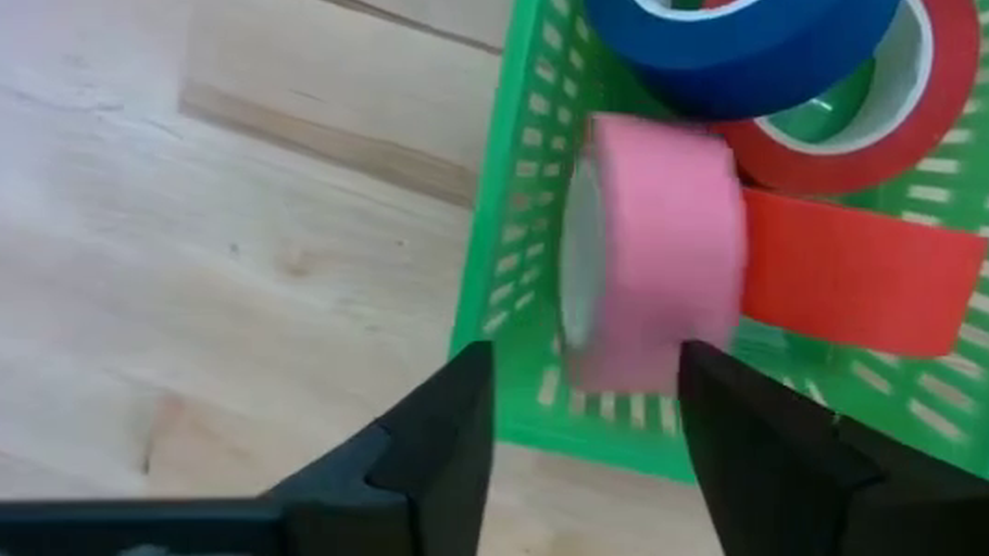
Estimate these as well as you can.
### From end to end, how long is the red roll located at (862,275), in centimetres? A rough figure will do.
4

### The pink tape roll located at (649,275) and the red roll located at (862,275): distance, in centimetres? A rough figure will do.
4

